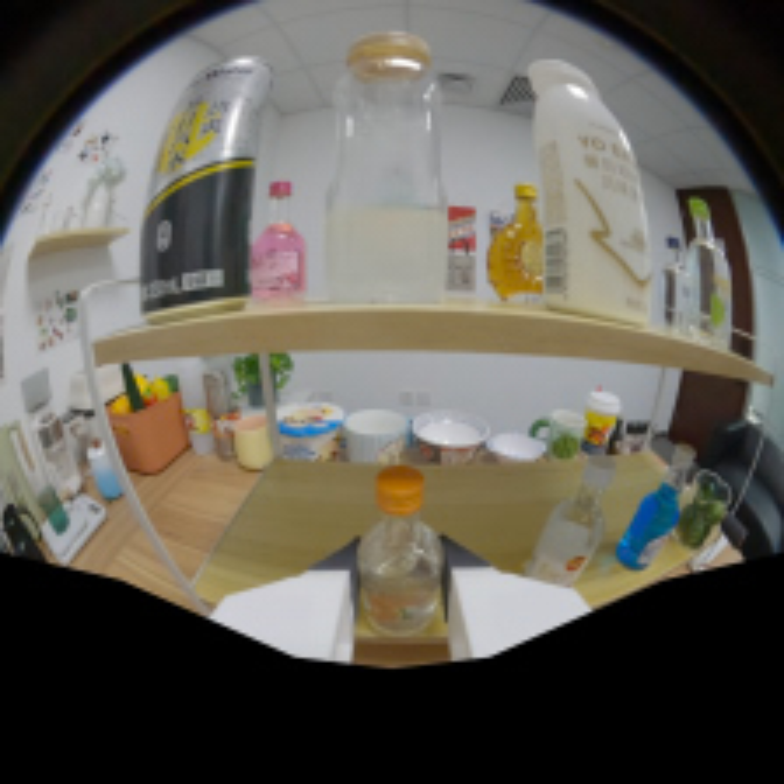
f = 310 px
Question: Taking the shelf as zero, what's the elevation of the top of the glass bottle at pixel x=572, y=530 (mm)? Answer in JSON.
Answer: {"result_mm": 97}

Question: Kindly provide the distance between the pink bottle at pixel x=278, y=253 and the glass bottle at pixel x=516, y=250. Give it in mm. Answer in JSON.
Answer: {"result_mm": 166}

